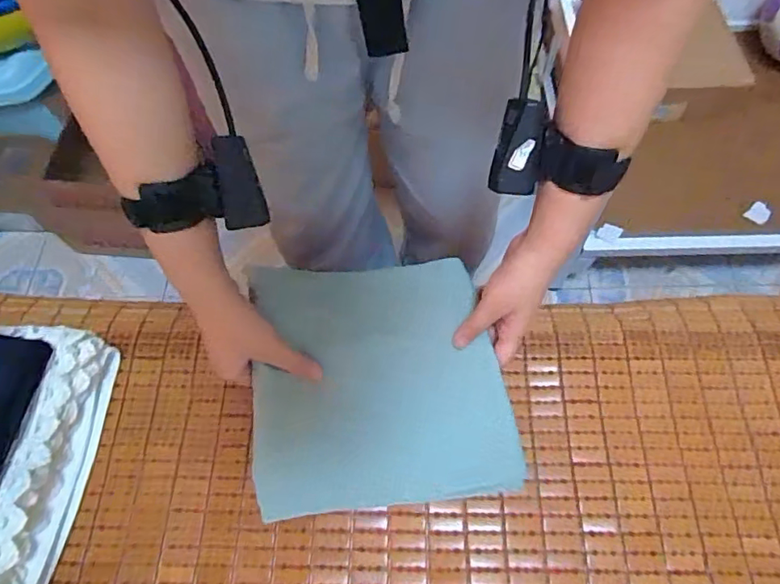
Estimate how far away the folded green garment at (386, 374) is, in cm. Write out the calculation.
Edges: (252, 434), (519, 434)
Physical size ≈ 24.2 cm
Apparent size = 519 − 252 = 267 px
Focal length ≈ 530 px
Distance from the camera = focal length × physical size / apparent size = 530 × 24.2 / 267 = 48.0 cm
